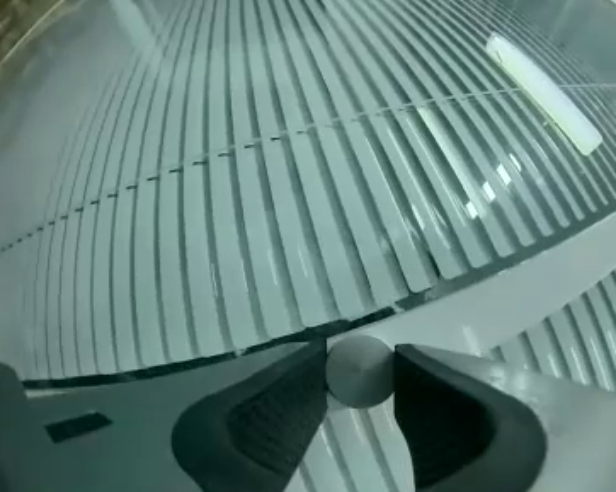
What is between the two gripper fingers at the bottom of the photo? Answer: A small object with a round face is between the two gripper fingers.
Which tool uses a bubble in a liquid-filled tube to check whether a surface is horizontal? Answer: A spirit level
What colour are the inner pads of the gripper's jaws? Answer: Black or very dark grey
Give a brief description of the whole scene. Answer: A wide-angle view shows a large expanse of pale, greenish-grey slats with dark gaps, crossed by a thin line. A gripper reaches in from the bottom edge with a small round-faced piece at its tips. A bright, elongated light shape appears at the upper right.
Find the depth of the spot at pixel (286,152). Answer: roughly 19.5 centimeters
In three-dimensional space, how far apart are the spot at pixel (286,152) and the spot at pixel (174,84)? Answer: roughly 17.4 centimeters
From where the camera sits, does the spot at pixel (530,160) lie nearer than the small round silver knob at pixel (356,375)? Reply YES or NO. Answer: NO
